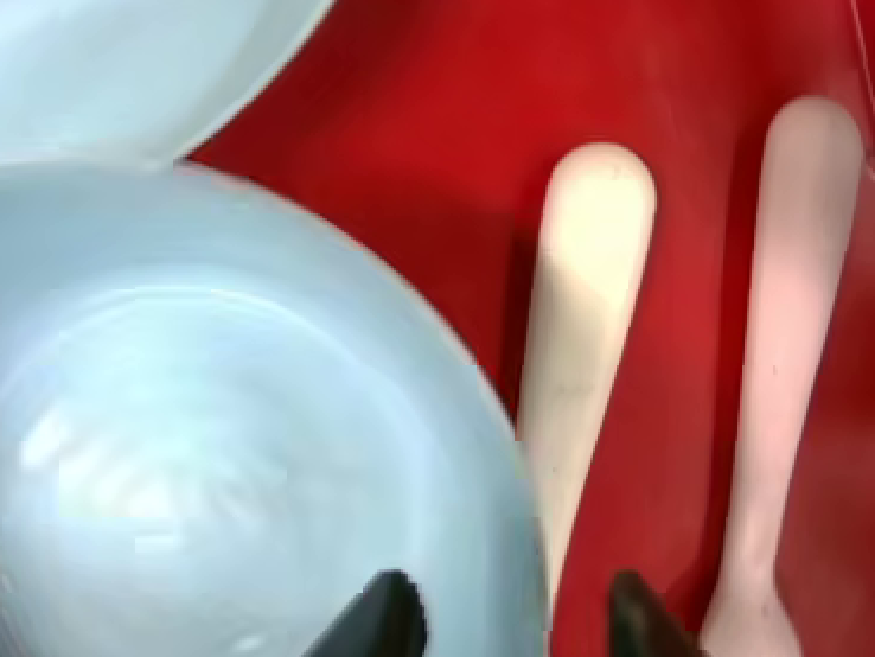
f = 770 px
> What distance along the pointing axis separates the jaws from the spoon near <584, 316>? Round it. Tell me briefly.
3 in.
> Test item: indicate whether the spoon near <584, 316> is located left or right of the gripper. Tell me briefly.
Looks like right.
